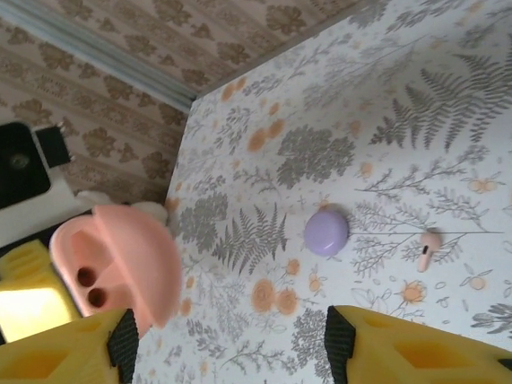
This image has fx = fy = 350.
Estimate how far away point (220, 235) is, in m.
0.55
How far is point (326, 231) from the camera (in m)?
0.36
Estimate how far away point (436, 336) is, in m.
0.07
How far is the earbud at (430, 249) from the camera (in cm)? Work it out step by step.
True size ≈ 2.8 cm
Opposite edges: (428, 266), (432, 233)
Size in the image = √((432 - 428)² + (266 - 233)²) = 33 px
Depth = focal length × true size / size in the image = 350 × 2.8 / 33 = 29.7 cm
